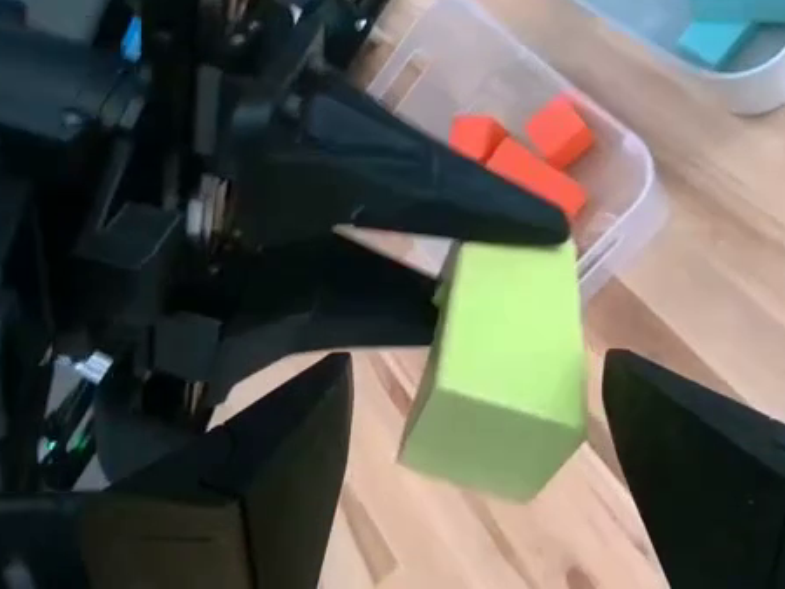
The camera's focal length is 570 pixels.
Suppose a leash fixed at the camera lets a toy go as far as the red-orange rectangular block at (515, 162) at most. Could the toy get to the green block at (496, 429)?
Yes.

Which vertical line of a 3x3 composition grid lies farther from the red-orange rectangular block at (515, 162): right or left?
Left.

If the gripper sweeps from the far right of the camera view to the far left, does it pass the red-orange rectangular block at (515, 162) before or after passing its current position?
Before.

